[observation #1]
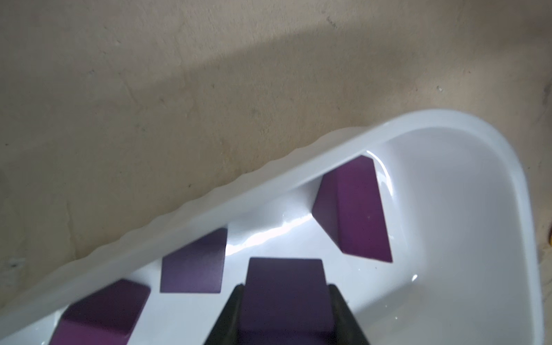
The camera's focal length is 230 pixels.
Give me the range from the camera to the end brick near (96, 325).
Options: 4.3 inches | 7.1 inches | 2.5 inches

4.3 inches

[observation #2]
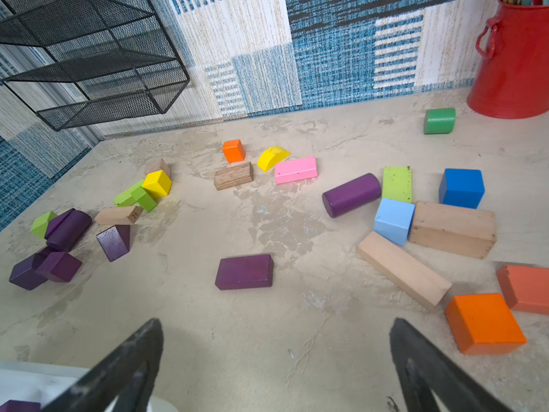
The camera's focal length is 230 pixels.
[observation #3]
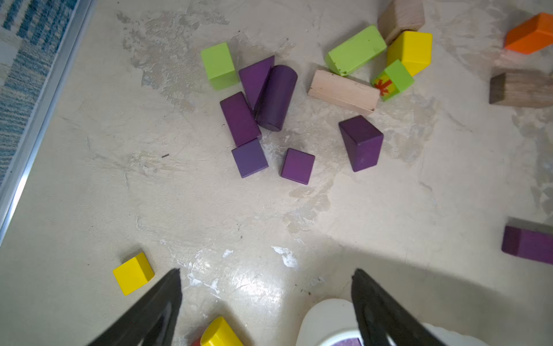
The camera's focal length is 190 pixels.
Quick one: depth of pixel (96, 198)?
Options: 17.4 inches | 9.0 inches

9.0 inches

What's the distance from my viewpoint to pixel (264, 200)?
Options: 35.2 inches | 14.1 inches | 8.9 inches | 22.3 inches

8.9 inches

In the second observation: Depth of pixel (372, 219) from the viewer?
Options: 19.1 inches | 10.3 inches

10.3 inches

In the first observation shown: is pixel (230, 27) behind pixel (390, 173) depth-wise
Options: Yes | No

No

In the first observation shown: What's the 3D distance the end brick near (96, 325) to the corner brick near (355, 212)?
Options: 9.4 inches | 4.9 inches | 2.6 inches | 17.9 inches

4.9 inches

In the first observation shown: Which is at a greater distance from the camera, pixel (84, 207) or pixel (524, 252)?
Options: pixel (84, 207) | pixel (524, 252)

pixel (84, 207)

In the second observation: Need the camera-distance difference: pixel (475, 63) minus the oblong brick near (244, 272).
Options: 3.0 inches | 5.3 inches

5.3 inches

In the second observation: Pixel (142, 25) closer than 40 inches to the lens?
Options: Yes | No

Yes

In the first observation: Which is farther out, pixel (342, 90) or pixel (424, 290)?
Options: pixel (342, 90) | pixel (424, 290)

pixel (424, 290)

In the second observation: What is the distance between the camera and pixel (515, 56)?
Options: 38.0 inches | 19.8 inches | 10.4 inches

10.4 inches

